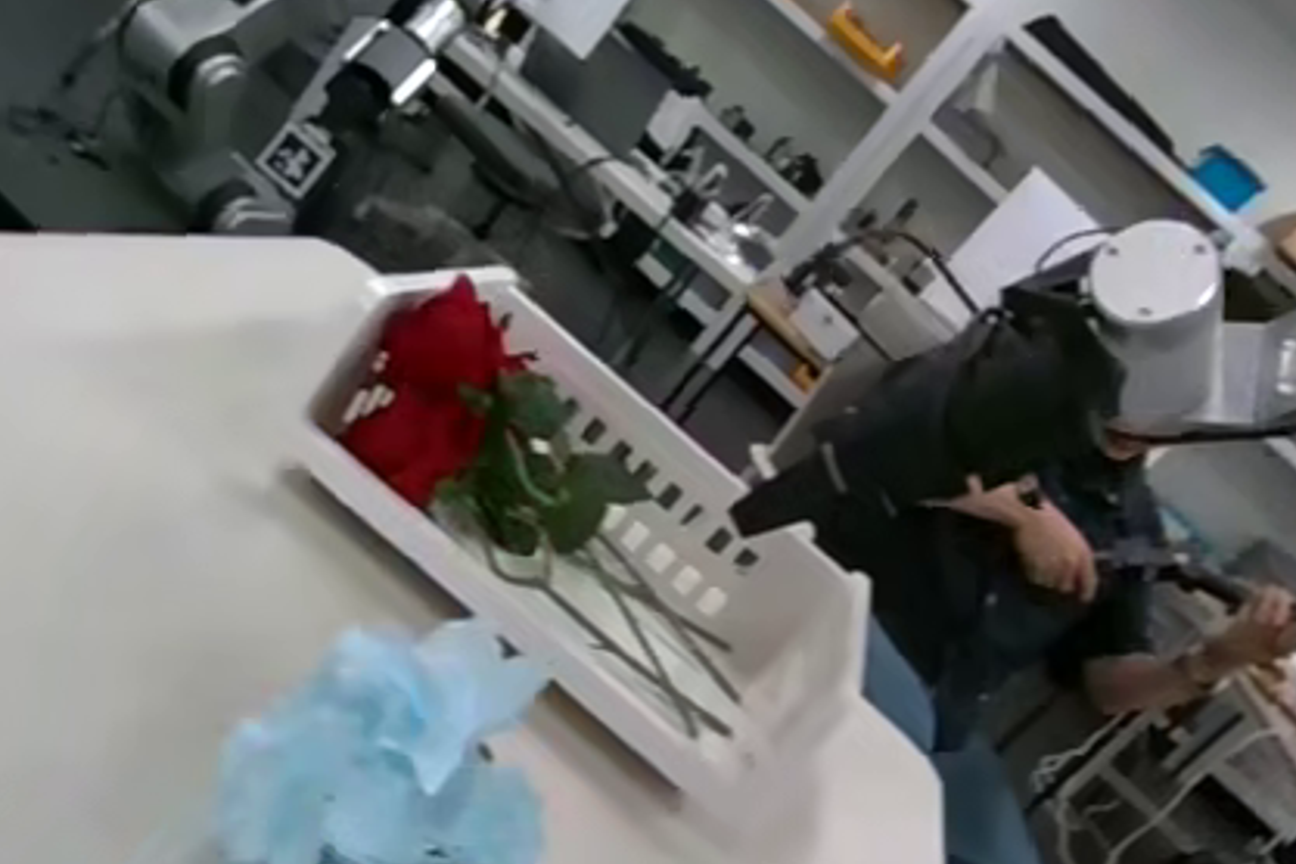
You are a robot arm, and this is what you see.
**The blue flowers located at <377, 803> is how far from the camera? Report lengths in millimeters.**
392 millimeters

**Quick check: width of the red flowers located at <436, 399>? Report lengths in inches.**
3.3 inches

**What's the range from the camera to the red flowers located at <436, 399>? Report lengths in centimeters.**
71.9 centimeters

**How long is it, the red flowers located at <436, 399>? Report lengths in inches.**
4.8 inches

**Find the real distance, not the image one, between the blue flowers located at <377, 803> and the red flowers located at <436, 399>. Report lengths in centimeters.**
37.2 centimeters

